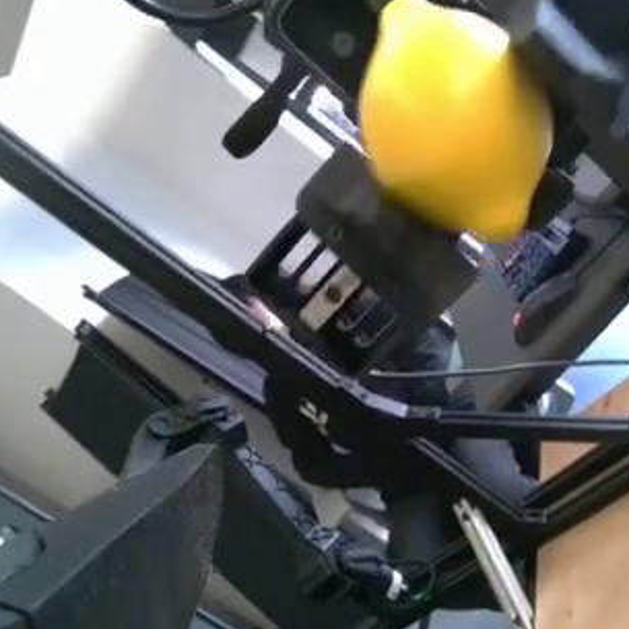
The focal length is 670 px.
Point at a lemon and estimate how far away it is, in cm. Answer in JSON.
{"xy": [458, 110], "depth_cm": 13.9}
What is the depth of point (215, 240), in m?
3.709
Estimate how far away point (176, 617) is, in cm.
8.7
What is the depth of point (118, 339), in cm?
280.1
